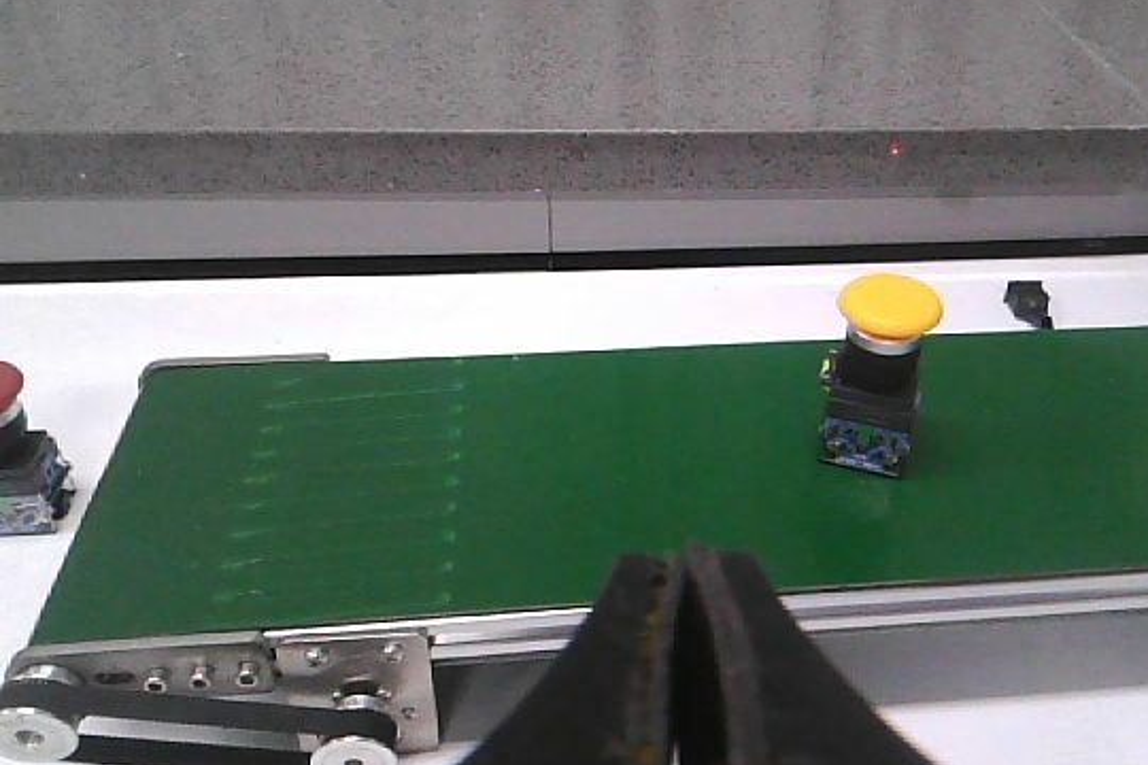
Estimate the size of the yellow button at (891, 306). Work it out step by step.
Actual size ≈ 3.8 cm
Opposite edges: (840, 306), (942, 306)
Size in the image = 942 - 840 = 102 px
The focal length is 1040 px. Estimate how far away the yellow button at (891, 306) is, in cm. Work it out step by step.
Distance from the camera = focal length × actual size / size in the image = 1040 × 3.8 / 102 = 38.7 cm
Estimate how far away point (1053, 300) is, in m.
0.650
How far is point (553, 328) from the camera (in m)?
0.608
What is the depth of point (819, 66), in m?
0.687
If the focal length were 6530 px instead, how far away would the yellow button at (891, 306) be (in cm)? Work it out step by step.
Distance from the camera = focal length × actual size / size in the image = 6530 × 3.8 / 102 = 243.3 cm
